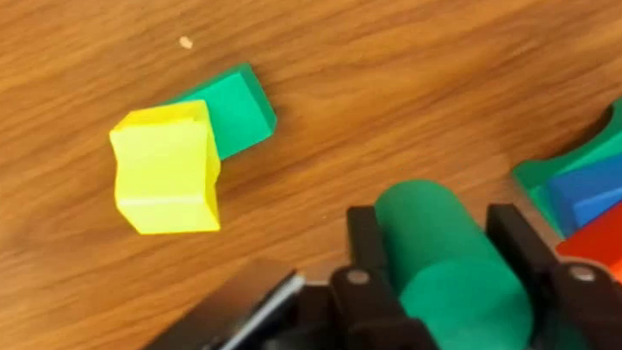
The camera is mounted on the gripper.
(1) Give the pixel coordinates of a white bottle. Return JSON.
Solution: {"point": null}
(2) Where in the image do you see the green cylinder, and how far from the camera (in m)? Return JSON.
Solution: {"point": [455, 280], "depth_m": 0.133}
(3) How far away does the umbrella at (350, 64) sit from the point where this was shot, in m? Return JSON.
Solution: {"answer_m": null}
